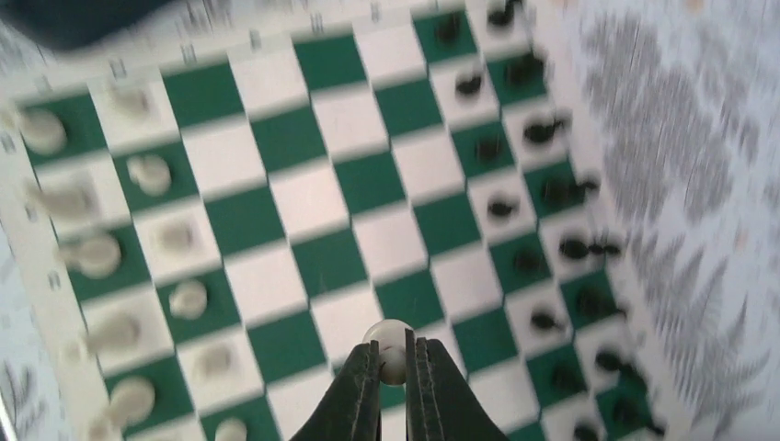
Q: Please check if the white pawn @ 147,167's width goes beyond 4 cm. Answer in JSON.
A: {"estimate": false}
Q: Report the depth value at the white pawn @ 147,167. I need it in cm. Answer in JSON.
A: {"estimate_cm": 21.0}
